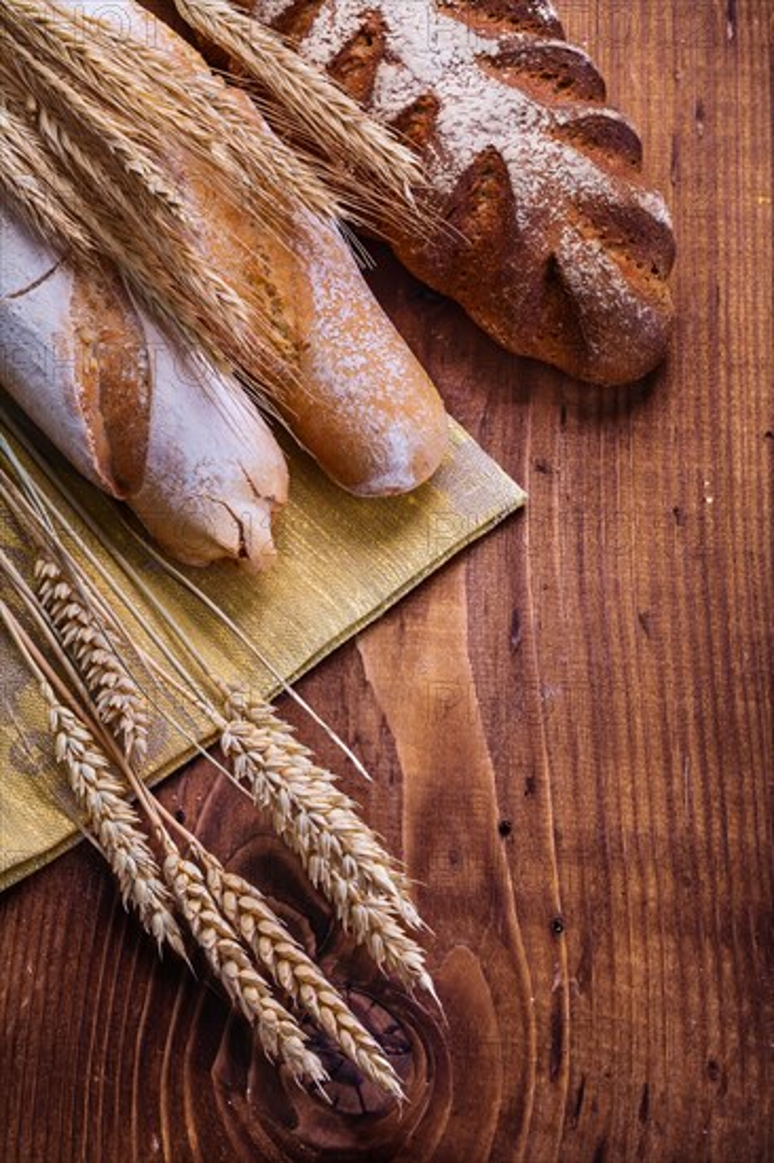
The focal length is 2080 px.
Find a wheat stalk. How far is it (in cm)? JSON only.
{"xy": [113, 823], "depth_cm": 52.9}
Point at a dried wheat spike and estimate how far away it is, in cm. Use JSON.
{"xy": [324, 840], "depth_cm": 51.9}
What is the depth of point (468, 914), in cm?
55.6
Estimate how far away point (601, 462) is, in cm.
58.2
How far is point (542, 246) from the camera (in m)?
0.558
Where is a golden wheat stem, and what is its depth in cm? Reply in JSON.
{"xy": [297, 973], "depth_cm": 52.1}
